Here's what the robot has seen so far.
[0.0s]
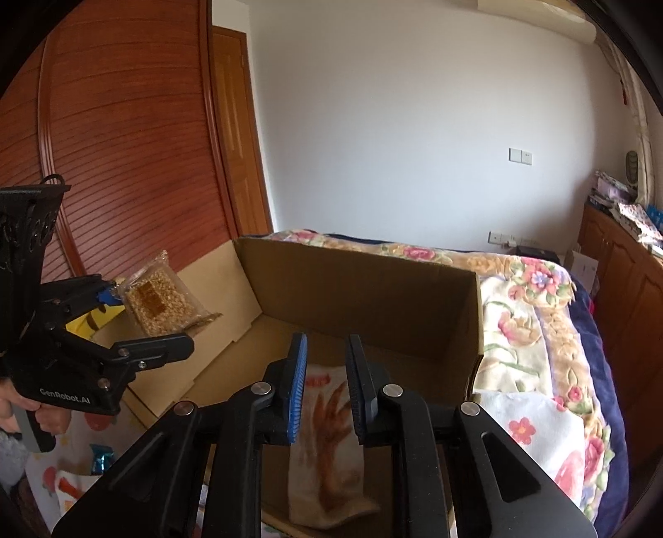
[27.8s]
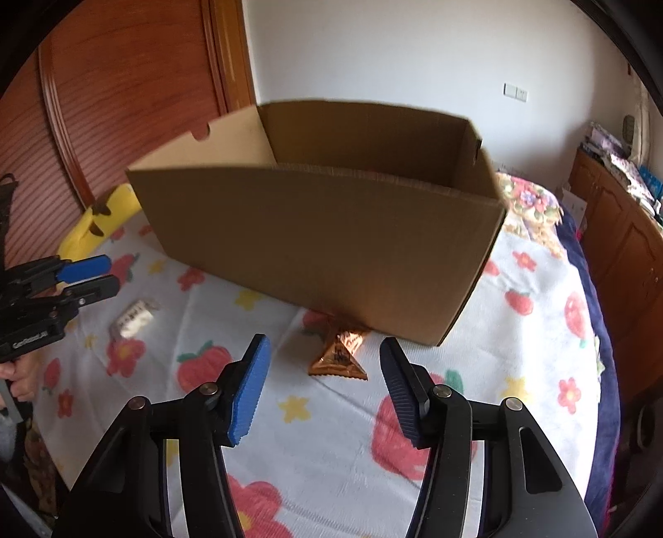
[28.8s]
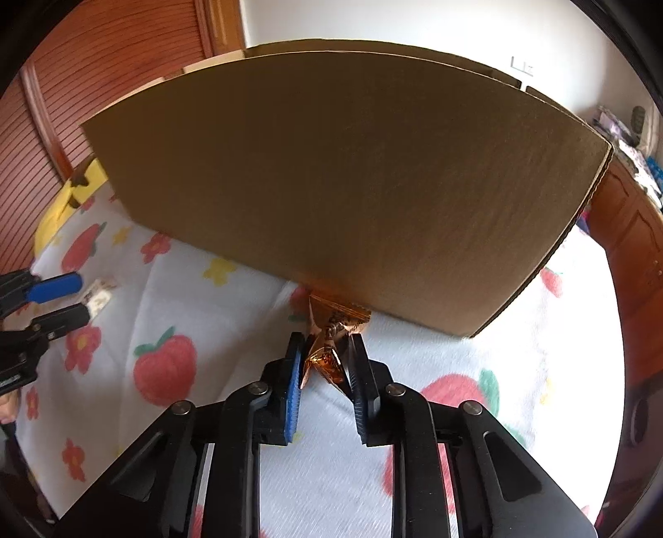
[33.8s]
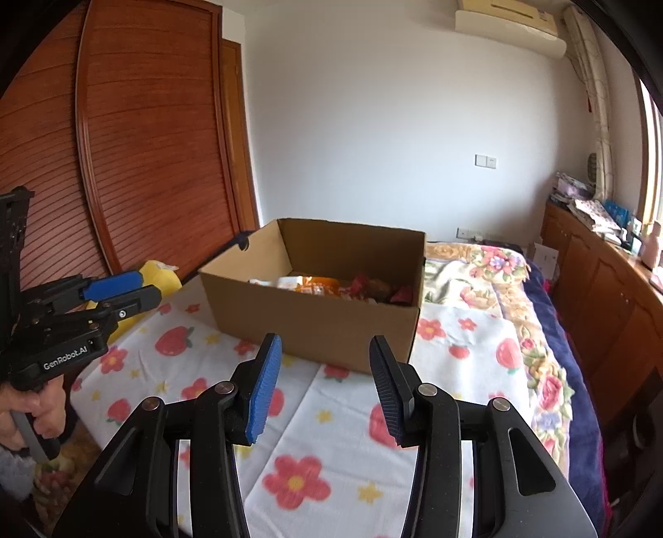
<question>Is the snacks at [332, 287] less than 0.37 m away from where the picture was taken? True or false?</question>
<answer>False</answer>
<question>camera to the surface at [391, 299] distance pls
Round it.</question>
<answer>Approximately 0.42 m</answer>
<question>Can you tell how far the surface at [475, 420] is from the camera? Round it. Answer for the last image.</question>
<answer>Approximately 0.06 m</answer>
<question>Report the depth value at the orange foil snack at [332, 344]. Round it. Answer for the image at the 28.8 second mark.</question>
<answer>Approximately 0.11 m</answer>
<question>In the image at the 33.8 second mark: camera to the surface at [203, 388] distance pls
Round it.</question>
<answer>Approximately 0.30 m</answer>
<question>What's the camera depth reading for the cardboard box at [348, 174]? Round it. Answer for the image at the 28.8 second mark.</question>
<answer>Approximately 0.08 m</answer>
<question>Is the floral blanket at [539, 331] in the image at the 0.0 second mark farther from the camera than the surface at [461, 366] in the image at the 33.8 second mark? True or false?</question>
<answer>True</answer>
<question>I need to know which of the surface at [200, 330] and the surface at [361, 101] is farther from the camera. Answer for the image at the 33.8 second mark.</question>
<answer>The surface at [361, 101]</answer>
